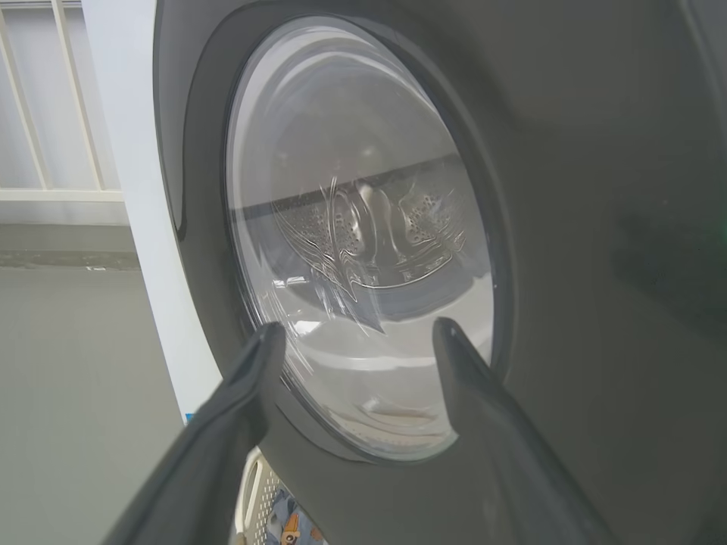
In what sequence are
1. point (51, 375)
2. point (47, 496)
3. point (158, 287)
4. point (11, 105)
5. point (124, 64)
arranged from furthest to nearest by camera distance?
point (11, 105) → point (51, 375) → point (47, 496) → point (158, 287) → point (124, 64)

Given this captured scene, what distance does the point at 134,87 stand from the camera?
14.01 inches

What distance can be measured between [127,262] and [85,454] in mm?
730

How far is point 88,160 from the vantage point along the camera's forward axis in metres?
1.12

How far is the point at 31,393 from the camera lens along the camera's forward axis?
2.397 feet

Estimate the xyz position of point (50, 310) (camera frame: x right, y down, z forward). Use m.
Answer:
(-0.820, 0.101, 0.974)

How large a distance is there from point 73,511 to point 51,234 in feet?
3.40

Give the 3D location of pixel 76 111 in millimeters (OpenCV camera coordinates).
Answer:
(-822, -460, 1047)

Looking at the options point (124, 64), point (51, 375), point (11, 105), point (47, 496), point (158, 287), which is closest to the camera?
point (124, 64)

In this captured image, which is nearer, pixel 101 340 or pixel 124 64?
pixel 124 64

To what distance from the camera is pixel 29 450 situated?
62.3cm

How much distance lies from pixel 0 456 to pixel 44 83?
96.3cm

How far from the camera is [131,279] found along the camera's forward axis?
3.742 ft

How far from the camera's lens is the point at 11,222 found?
1.24m

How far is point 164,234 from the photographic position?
428 mm

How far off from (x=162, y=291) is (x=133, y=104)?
216 mm

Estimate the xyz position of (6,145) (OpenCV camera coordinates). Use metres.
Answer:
(-1.053, -0.374, 1.068)

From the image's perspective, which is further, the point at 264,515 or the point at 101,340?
the point at 101,340

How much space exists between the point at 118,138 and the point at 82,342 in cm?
70.8

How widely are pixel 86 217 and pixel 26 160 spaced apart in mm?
234

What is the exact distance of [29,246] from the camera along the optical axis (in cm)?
115.3

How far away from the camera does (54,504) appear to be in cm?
54.9

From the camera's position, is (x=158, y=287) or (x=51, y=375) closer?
(x=158, y=287)
